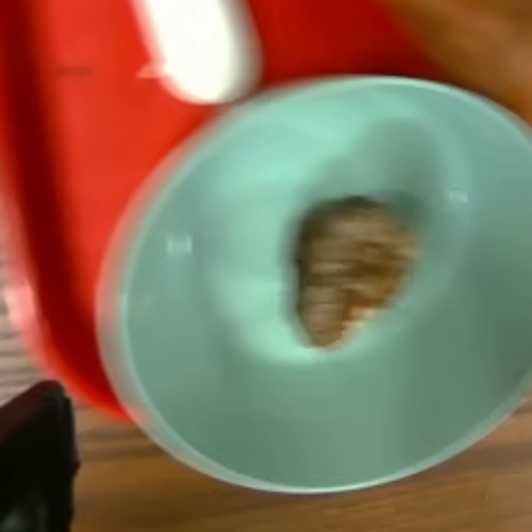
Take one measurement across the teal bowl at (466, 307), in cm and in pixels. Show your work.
True size ≈ 12.1 cm
Edge pixels: (342, 77), (342, 490)
Size in the image = 490 - 77 = 413 px
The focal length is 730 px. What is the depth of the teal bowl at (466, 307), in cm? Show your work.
Distance from the camera = focal length · true size / size in the image = 730 · 12.1 / 413 = 21.4 cm
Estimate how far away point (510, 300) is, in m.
0.218
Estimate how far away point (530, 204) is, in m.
0.204
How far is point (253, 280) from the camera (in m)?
0.219
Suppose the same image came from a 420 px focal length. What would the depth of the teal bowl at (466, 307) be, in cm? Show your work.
Distance from the camera = focal length · true size / size in the image = 420 · 12.1 / 413 = 12.3 cm
